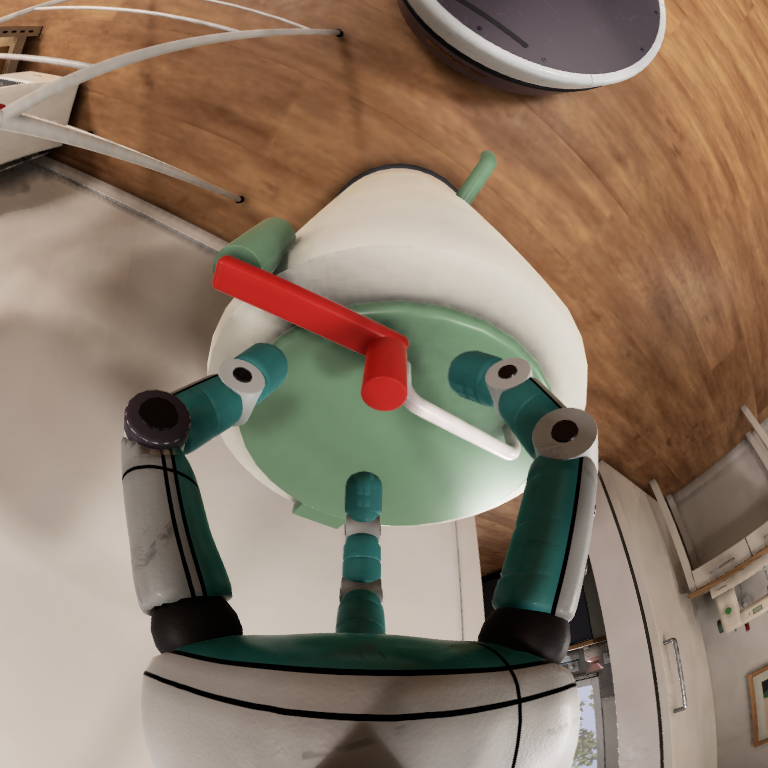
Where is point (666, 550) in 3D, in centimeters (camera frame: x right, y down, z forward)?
(153.5, 90.5, 121.2)

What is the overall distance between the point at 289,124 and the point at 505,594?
873mm

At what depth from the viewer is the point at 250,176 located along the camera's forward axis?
676 mm

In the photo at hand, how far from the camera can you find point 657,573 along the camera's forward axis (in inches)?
37.88

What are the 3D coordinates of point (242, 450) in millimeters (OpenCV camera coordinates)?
(-140, 66, 308)

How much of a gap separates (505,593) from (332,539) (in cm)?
47.2

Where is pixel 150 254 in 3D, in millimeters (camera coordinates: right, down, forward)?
(-534, -296, 601)

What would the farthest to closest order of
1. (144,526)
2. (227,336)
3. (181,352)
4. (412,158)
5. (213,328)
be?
(412,158) > (213,328) > (181,352) > (227,336) > (144,526)

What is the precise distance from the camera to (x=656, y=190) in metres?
0.599

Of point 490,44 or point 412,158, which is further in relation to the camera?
point 412,158

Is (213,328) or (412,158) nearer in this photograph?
(213,328)

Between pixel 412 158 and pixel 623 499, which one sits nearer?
pixel 412 158

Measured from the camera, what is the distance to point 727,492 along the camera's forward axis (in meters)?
1.252

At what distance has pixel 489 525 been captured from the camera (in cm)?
173.4

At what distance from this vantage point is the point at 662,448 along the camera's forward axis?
1.288 m

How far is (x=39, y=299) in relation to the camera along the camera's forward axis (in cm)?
36.0

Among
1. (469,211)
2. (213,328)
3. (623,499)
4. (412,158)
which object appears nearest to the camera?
(469,211)

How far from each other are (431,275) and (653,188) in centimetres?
94.2

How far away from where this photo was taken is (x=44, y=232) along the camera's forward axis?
423mm

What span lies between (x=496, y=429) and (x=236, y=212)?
82.9cm

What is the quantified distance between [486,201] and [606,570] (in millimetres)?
1416

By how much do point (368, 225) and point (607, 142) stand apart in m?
0.838

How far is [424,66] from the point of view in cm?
50.0
